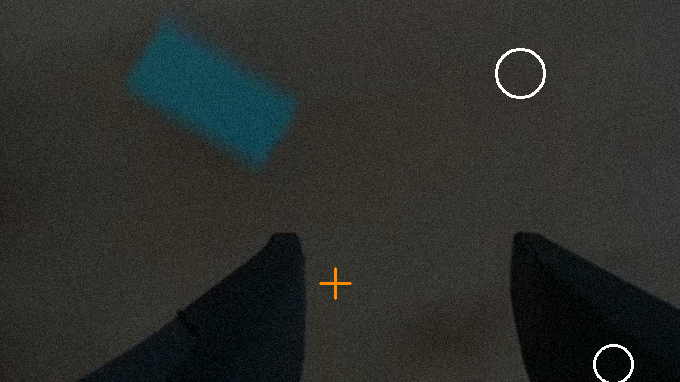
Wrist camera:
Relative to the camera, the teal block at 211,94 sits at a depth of 0.252 meters.
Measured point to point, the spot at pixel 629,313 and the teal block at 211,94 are 0.201 meters apart.
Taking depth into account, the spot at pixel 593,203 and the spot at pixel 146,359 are 0.259 meters apart.
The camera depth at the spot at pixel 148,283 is 0.268 meters.
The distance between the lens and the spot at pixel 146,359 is 0.065 meters.
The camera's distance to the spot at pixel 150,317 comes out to 0.271 meters.
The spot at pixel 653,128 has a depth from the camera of 0.283 meters.
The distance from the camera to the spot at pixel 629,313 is 0.077 meters.
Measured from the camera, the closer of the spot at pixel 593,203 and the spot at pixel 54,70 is the spot at pixel 54,70.
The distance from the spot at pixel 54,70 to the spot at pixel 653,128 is 0.253 meters.
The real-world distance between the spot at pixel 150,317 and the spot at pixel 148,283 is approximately 0.015 meters.
